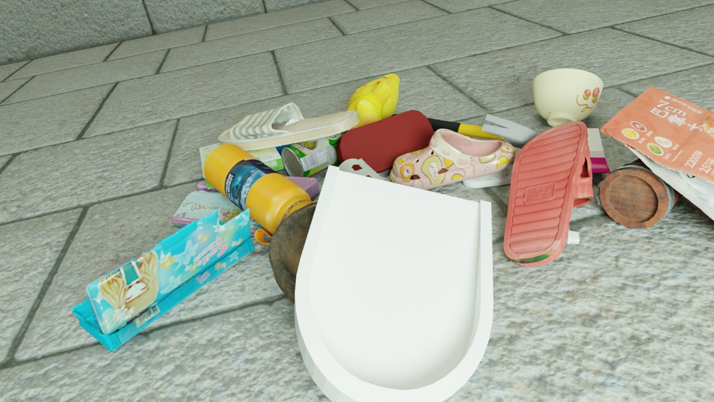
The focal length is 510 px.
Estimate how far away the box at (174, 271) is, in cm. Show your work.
Edges: (84, 329), (249, 211)
Actual span parallel to the image plane ≈ 25.9 cm
Apparent span = √((249 − 84)² + (329 − 211)²) = 203 px
Depth = focal length × actual span ÷ apparent span = 510 × 25.9 ÷ 203 = 65.1 cm
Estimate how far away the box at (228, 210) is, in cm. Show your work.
Edges: (181, 201), (317, 194)
Actual span parallel to the image plane ≈ 22.1 cm
Apparent span = √((317 − 181)² + (201 − 194)²) = 136 px
Depth = focal length × actual span ÷ apparent span = 510 × 22.1 ÷ 136 = 82.9 cm
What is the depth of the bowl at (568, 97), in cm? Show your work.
Edges: (532, 87), (603, 87)
Actual span parallel to the image plane ≈ 12.6 cm
Apparent span = 603 − 532 = 71 px
Depth = focal length × actual span ÷ apparent span = 510 × 12.6 ÷ 71 = 90.5 cm
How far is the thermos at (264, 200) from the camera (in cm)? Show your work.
Edges: (216, 147), (284, 219)
Actual span parallel to the image plane ≈ 14.5 cm
Apparent span = √((284 − 216)² + (219 − 147)²) = 99 px
Depth = focal length × actual span ÷ apparent span = 510 × 14.5 ÷ 99 = 74.7 cm
